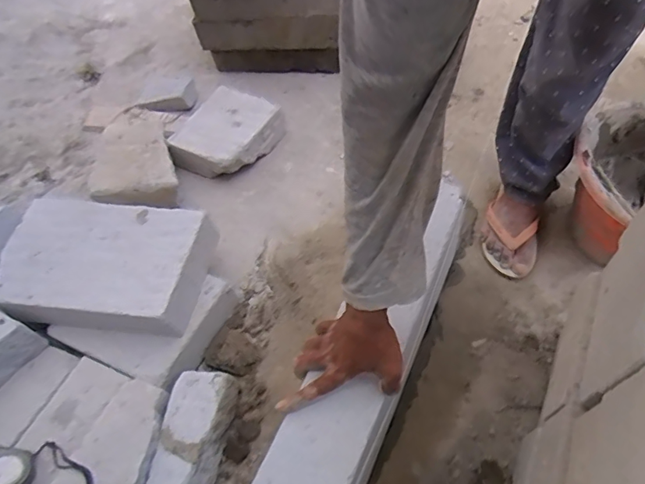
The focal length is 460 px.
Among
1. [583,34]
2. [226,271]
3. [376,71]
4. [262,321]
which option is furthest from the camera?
[226,271]

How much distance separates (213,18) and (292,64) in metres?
0.206

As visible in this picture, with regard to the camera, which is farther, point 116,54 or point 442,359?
point 116,54

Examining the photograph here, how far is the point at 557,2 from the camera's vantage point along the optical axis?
21.30 inches

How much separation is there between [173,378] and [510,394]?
0.539 metres

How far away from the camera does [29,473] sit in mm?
685

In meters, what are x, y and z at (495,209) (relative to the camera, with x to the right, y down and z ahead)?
(0.341, -0.062, 0.865)

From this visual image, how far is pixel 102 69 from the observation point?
1.407m

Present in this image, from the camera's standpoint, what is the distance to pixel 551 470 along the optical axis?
478 millimetres

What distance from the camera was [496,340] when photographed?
761 mm

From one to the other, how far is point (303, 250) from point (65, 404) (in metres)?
0.459

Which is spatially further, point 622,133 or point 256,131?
point 256,131

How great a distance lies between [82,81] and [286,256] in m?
0.853

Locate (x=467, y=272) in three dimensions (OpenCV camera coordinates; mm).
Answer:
(279, 58, 846)

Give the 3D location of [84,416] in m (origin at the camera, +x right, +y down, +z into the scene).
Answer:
(-0.347, 0.261, 0.724)

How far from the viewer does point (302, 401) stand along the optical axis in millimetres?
527

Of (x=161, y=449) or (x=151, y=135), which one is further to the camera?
(x=151, y=135)

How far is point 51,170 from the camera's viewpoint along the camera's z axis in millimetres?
1166

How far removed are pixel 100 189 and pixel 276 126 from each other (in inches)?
15.18

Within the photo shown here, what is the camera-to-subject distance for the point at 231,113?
108.8 centimetres

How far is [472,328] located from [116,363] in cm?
58.6

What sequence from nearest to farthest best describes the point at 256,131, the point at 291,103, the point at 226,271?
the point at 226,271, the point at 256,131, the point at 291,103

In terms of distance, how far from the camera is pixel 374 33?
297 millimetres
